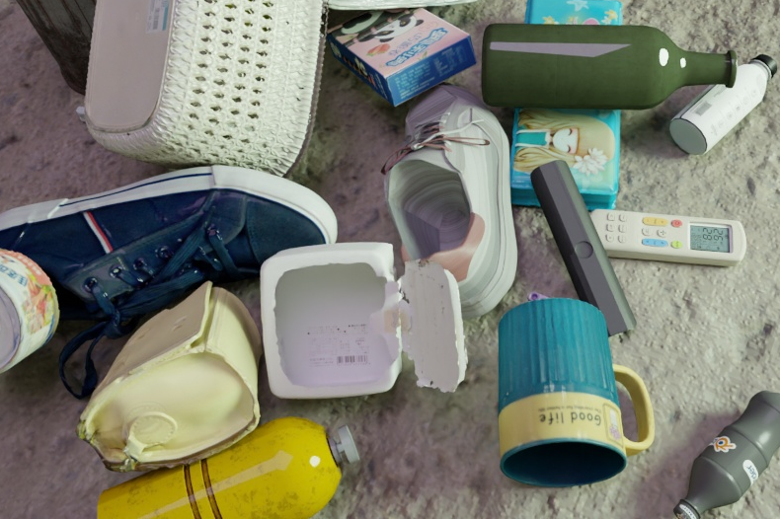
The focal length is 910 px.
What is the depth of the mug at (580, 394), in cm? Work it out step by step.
Edges: (565, 297), (565, 487)
True size across the line of sight ≈ 13.2 cm
Apparent size = 487 - 297 = 190 px
Depth = focal length × true size / apparent size = 910 × 13.2 / 190 = 63.2 cm
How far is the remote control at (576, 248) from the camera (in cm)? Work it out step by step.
Edges: (545, 164), (617, 333)
True size across the line of sight ≈ 14.5 cm
Apparent size = √((617 - 545)² + (333 - 164)²) = 184 px
Depth = focal length × true size / apparent size = 910 × 14.5 / 184 = 71.7 cm
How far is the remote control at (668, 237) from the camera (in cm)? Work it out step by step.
Edges: (597, 231), (746, 243)
True size across the line of sight ≈ 12.0 cm
Apparent size = √((746 - 597)² + (243 - 231)²) = 149 px
Depth = focal length × true size / apparent size = 910 × 12.0 / 149 = 73.3 cm
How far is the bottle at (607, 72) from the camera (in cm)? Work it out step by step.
Edges: (480, 64), (736, 69)
True size across the line of sight ≈ 21.4 cm
Apparent size = √((736 - 480)² + (69 - 64)²) = 256 px
Depth = focal length × true size / apparent size = 910 × 21.4 / 256 = 76.1 cm
